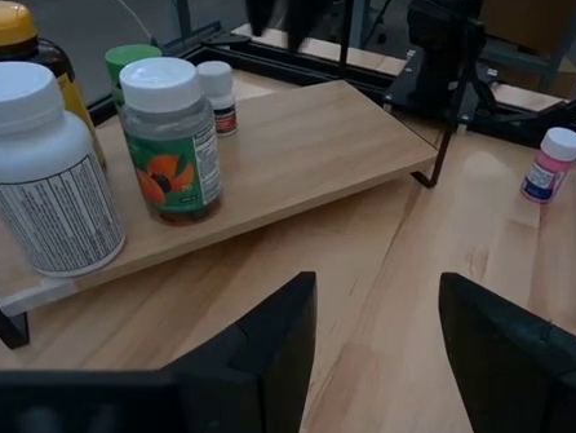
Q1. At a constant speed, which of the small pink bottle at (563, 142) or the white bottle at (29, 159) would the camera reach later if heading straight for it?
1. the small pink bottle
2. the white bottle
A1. 1.

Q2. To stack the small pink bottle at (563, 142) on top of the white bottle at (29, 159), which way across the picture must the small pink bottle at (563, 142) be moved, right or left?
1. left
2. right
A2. 1.

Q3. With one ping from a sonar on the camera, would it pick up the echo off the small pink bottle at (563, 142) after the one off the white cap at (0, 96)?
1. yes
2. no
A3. 1.

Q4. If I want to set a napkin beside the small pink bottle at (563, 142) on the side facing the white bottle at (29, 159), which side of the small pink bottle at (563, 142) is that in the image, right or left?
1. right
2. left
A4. 2.

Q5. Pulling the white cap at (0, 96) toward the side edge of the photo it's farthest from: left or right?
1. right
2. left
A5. 1.

